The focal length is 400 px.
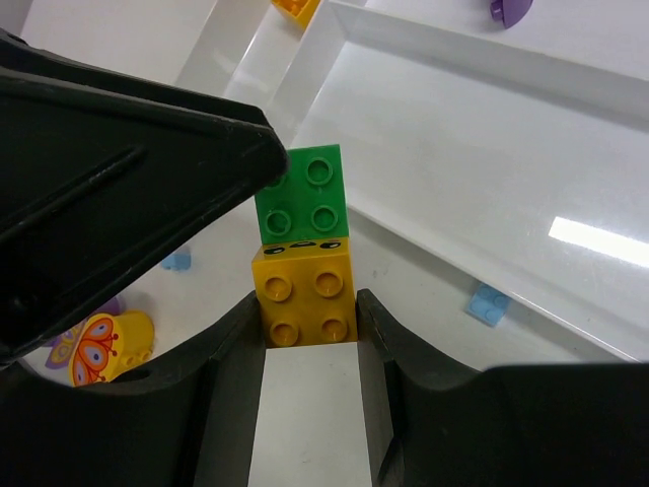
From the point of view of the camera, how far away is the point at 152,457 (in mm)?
57

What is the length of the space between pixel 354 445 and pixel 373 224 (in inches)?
5.00

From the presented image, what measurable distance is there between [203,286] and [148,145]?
0.212m

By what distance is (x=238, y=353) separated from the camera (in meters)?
0.098

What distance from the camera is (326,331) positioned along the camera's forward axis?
0.130 meters

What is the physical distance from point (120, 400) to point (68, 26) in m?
0.543

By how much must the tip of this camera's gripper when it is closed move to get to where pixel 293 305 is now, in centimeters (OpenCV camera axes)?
(-0.5, 0.0, -2.1)

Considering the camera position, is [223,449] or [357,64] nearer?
[223,449]

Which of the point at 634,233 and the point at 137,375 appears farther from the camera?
the point at 634,233

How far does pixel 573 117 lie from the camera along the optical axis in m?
0.195

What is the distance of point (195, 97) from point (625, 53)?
20.0 cm

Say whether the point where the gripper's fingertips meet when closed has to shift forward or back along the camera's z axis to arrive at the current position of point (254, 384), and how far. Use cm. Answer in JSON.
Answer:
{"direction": "back", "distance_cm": 3.2}

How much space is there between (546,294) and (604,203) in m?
0.050

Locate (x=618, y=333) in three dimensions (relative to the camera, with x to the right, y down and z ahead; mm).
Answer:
(129, 39, 176)

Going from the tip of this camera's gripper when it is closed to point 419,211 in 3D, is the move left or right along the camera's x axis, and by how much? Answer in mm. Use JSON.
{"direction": "right", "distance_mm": 57}

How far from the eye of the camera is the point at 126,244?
101 millimetres

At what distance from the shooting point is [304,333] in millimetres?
130

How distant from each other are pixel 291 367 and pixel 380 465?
17.5 centimetres

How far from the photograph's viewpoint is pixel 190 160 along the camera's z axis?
9.9 cm

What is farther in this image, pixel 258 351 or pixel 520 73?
pixel 520 73

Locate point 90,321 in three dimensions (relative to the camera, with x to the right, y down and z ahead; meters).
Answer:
(-0.172, 0.054, 0.290)

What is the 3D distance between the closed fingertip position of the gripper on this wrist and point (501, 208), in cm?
11.7

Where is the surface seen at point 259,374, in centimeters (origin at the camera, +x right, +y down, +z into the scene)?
(-2.1, 4.0, 12.4)

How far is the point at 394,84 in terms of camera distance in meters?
0.242

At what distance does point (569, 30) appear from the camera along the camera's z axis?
7.95 inches

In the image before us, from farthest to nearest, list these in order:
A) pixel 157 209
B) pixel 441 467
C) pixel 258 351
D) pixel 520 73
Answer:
pixel 520 73 → pixel 258 351 → pixel 157 209 → pixel 441 467

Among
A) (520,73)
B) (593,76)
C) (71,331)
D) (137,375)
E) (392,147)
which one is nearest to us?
(137,375)
